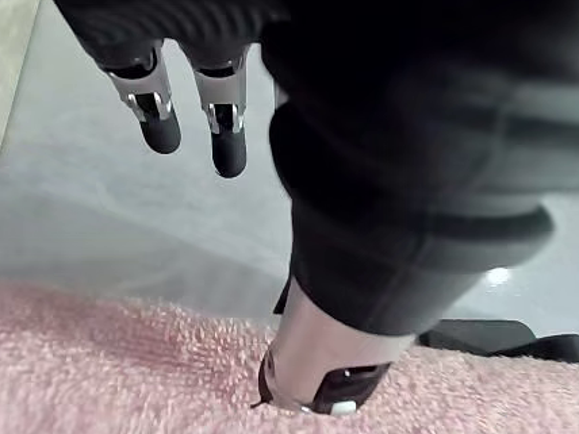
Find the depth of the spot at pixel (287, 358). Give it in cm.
9.6cm
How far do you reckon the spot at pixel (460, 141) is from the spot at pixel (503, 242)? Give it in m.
0.021m
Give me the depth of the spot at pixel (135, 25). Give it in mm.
88mm
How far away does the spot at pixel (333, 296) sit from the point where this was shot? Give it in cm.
7.5cm
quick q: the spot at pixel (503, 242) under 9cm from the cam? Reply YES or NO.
YES
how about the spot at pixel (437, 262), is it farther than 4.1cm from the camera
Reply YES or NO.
YES
